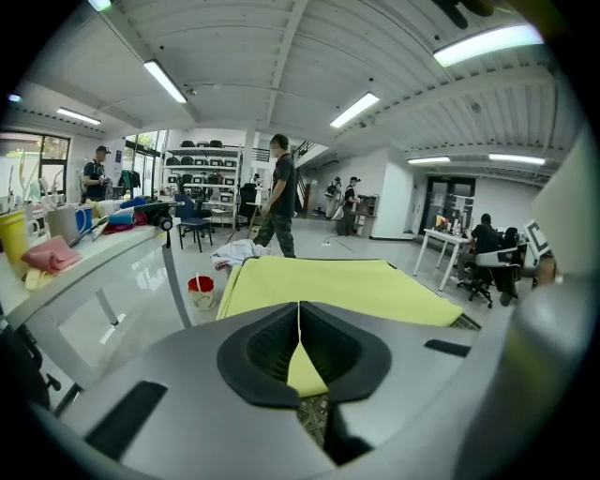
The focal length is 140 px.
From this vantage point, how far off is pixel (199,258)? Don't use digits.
One hundred sixty-three centimetres.
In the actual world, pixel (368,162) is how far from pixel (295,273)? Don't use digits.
Four hundred eighty centimetres.
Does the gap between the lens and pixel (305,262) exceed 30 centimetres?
Yes.
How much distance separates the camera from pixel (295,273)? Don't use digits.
Forty-two centimetres.
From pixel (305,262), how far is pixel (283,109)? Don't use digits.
Three hundred forty-four centimetres.
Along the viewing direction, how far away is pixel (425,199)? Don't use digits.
Four hundred five centimetres.
